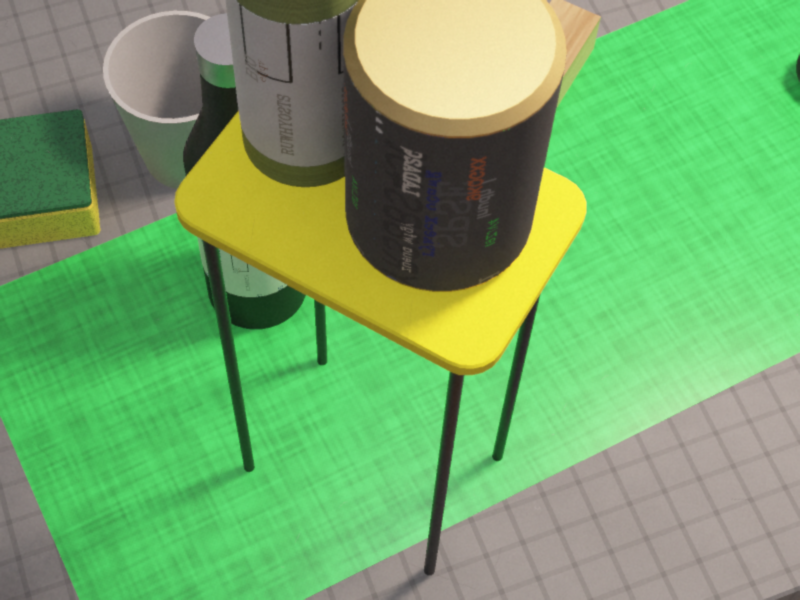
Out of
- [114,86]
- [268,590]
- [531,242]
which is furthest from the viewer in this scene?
[114,86]

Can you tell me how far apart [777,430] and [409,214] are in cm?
40.1

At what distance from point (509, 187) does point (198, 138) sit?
262mm

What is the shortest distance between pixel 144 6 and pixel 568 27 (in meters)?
0.284

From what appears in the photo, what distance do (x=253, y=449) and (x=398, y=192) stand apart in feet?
1.143

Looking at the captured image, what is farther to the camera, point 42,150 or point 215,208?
point 42,150

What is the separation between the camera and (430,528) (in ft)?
2.339

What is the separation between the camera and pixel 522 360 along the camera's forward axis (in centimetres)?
69.6

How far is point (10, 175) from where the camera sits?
84.6 centimetres

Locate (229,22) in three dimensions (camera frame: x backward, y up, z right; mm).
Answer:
(-508, 99, -61)

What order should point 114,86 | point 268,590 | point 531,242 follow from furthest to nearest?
point 114,86 → point 268,590 → point 531,242

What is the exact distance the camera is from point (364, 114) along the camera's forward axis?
469mm

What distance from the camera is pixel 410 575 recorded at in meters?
0.775

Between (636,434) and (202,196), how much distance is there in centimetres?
35.1

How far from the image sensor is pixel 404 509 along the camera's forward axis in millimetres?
792

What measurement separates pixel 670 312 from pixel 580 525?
5.85 inches

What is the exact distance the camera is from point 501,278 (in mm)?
552

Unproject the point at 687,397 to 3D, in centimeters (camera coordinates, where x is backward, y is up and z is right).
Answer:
(-83.0, -5.7, 16.7)

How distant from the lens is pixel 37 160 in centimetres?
85.2

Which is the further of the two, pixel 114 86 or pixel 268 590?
pixel 114 86

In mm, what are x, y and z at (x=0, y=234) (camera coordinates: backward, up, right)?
(-851, 39, -238)

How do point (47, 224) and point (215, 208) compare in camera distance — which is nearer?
point (215, 208)

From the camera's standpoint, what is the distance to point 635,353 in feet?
2.766
